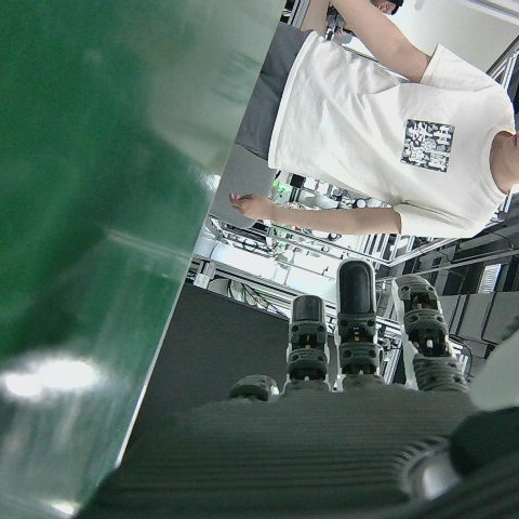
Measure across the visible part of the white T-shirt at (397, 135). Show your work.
Real size ~ 48.1 cm
Opposite edges: (276, 120), (490, 148)
Size in pixels = sqrt((490 - 276)**2 + (148 - 120)**2) = 216 px
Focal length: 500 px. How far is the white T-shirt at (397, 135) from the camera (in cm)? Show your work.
Depth = focal length * real size / size in pixels = 500 * 48.1 / 216 = 111.3 cm
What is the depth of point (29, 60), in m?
0.07
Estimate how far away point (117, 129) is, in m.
0.10
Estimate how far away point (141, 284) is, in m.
0.17
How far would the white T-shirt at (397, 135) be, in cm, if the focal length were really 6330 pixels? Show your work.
Depth = focal length * real size / size in pixels = 6330 * 48.1 / 216 = 1409.6 cm
